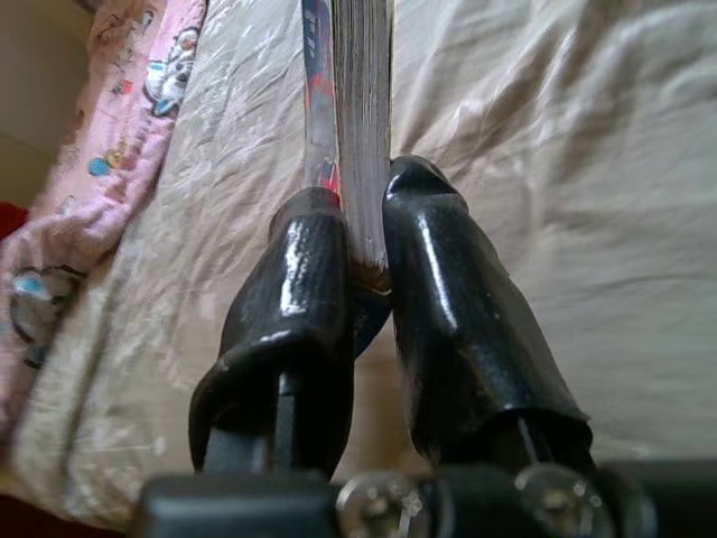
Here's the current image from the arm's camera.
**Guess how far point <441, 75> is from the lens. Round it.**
35 cm.

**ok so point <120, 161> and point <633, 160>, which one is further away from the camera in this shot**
Point <120, 161>.

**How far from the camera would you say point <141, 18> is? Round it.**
106 cm.

